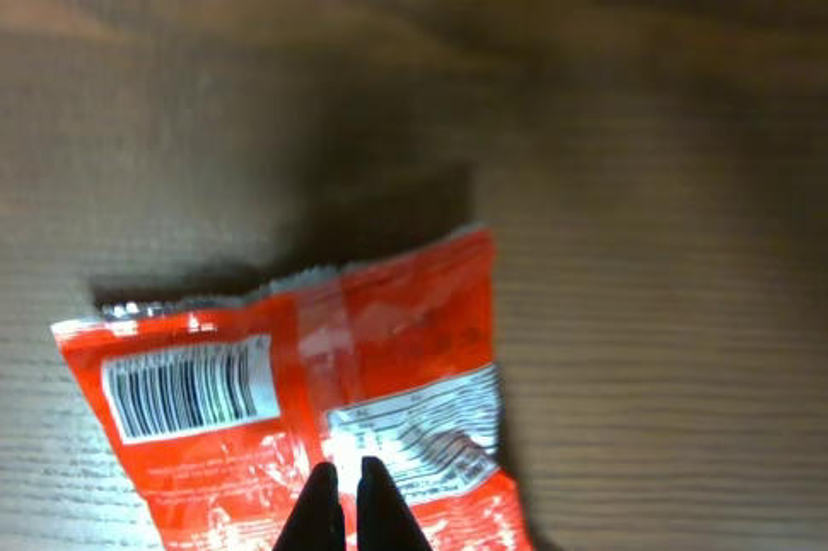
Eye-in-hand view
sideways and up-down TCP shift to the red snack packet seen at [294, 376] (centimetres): 1.0 to the left, then 0.3 up
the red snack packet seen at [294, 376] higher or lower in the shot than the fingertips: higher
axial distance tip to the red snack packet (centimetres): 3.7
